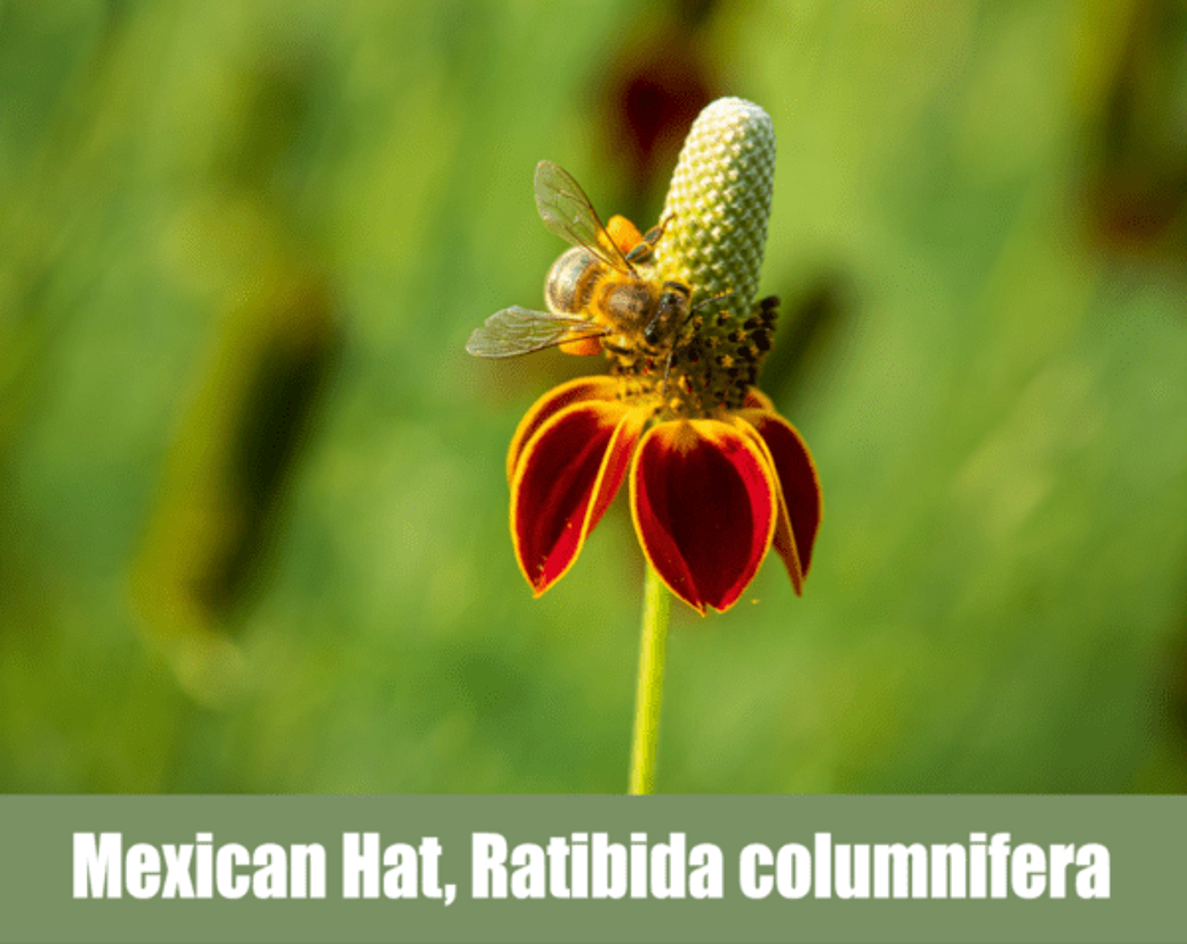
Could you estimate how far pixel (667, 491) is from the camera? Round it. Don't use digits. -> five inches
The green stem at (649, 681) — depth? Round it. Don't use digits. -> five inches
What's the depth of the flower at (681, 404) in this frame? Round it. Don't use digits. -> five inches
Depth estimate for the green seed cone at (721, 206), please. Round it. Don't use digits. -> five inches
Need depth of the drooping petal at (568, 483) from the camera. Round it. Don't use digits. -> five inches
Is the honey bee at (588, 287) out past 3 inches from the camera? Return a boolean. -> true
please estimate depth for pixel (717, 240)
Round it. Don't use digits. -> five inches
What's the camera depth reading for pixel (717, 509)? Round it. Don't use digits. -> five inches
